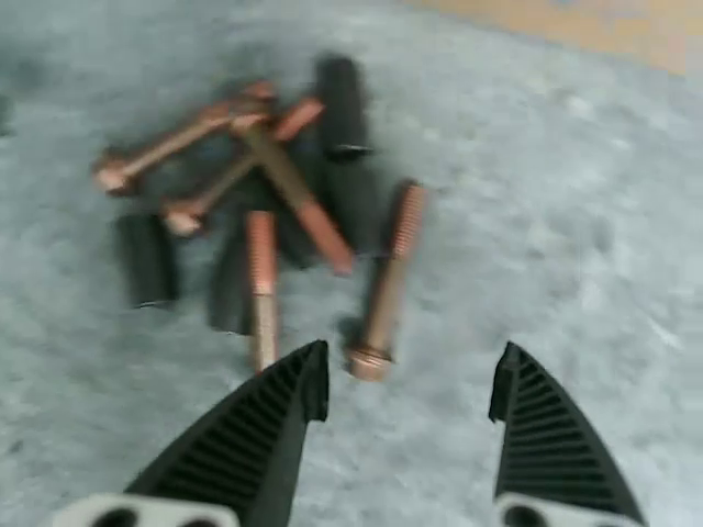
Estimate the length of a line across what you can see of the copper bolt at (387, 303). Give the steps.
Actual size: about 7.1 cm
Endpoints: (361, 379), (424, 200)
Size in pixels = sqrt((424 - 361)^2 + (379 - 200)^2) = 190 px
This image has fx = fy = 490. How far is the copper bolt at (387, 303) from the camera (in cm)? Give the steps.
Distance = focal length * actual size / size in pixels = 490 * 7.1 / 190 = 18.3 cm
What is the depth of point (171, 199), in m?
0.195
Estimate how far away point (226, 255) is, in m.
0.180
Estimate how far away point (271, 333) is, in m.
0.179
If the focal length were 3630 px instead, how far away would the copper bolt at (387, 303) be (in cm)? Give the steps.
Distance = focal length * actual size / size in pixels = 3630 * 7.1 / 190 = 135.6 cm
